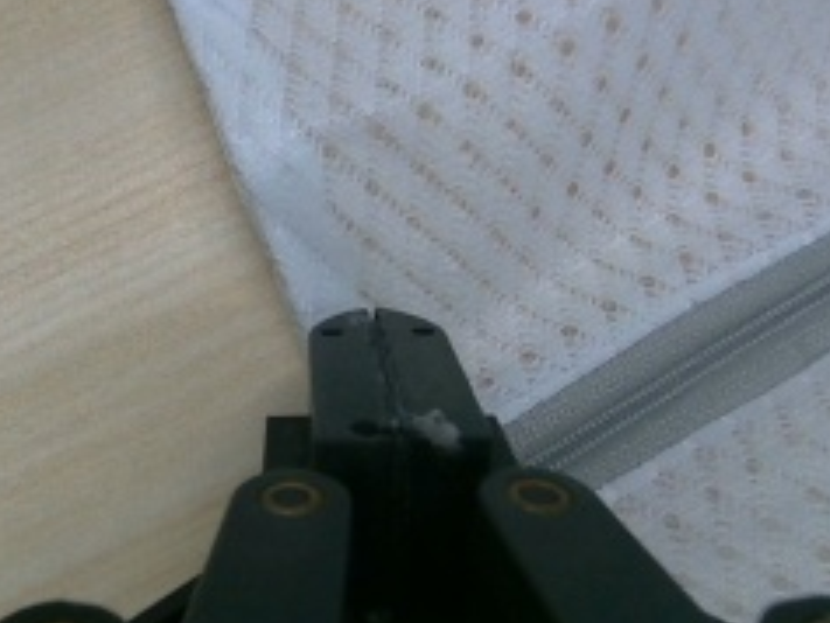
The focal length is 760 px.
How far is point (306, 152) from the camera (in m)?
0.118
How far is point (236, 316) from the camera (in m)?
0.115
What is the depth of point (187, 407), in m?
0.114
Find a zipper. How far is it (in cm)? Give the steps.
Pixel: (723, 355)
Edge pixels: (775, 264), (826, 352)
Size in pixels = sqrt((826 - 775)^2 + (352 - 264)^2) = 102 px
True size: about 1.7 cm
Distance = focal length * true size / size in pixels = 760 * 1.7 / 102 = 12.7 cm
